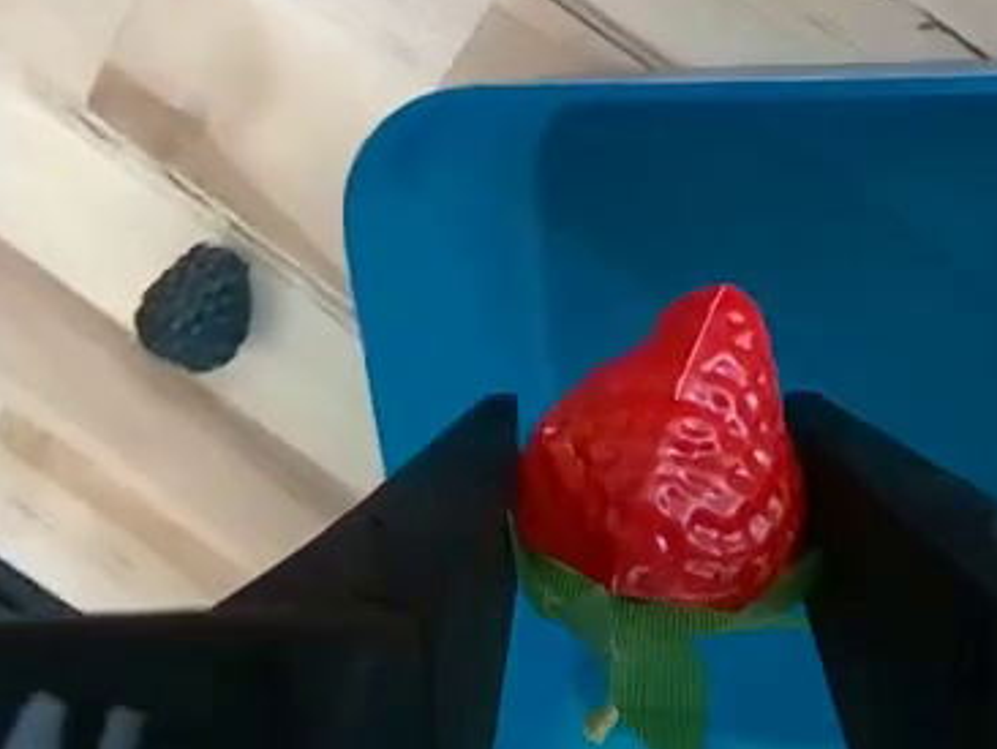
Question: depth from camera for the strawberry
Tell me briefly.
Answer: Depth: 8.6cm.

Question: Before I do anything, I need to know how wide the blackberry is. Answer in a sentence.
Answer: That'd be about 2.8cm.

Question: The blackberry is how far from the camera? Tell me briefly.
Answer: About 18.6cm from the camera.

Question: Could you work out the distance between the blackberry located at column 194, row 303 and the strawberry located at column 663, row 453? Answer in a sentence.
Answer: They're about 13.5cm apart.

